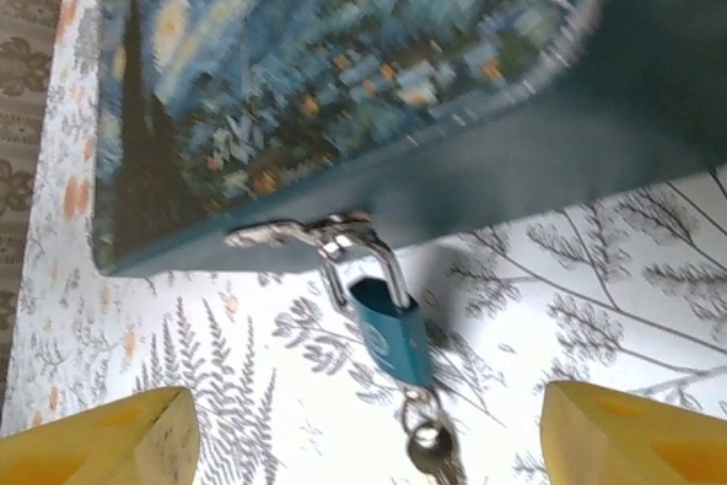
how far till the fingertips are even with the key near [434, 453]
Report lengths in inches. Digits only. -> 1.7
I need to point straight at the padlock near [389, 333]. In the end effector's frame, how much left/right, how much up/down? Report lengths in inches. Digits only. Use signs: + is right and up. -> [0.2, -1.0]
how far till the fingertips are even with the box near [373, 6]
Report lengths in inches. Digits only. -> 0.9
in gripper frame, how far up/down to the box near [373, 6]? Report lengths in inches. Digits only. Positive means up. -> 2.4
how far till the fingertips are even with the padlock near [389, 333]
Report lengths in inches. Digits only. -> 2.0
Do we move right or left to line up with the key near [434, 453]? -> right
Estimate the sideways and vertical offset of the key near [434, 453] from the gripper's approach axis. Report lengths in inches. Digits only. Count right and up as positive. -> [0.8, -2.4]
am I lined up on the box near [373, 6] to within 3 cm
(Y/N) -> N.
